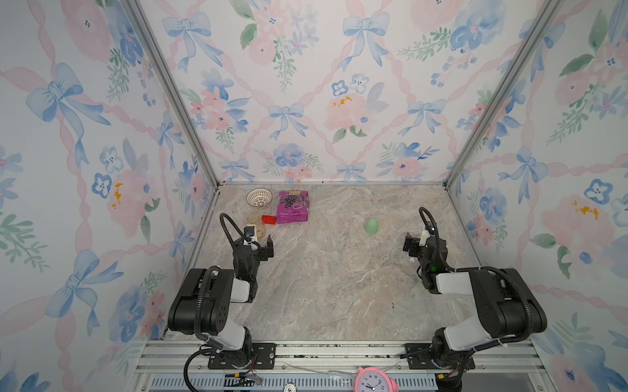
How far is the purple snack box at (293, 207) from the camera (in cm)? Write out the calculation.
Real size ≈ 14.6 cm
Endpoints: (276, 207), (310, 207)
Size in the image = 310 − 276 = 34 px
Focal length ≈ 240 px
Distance from the camera = focal length × real size / size in the image = 240 × 14.6 / 34 = 103.1 cm
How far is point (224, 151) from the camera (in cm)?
112.5
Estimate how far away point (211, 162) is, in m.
1.176
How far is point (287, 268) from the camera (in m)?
0.949
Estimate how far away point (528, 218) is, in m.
0.799
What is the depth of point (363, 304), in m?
0.866
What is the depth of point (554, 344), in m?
0.709
